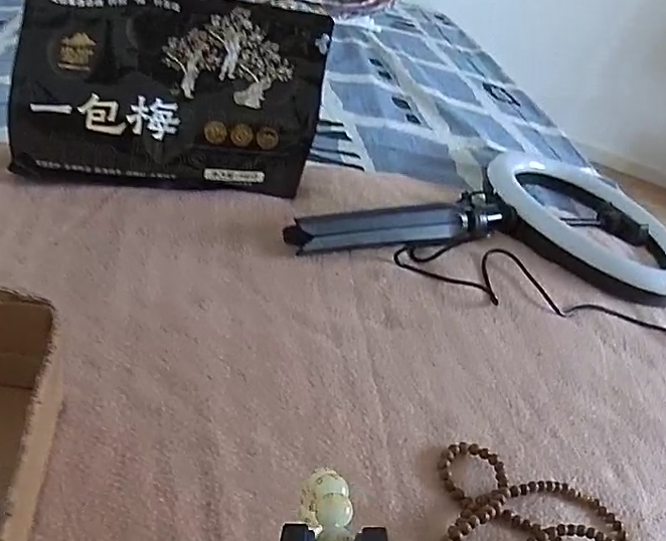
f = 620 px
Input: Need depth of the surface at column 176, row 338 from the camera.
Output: Roughly 35.0cm
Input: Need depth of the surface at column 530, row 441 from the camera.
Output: Roughly 35.9cm
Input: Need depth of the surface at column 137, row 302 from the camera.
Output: Roughly 36.5cm
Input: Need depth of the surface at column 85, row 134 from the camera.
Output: Roughly 42.6cm
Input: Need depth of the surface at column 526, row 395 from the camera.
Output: Roughly 39.3cm
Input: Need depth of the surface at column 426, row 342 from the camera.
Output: Roughly 40.8cm
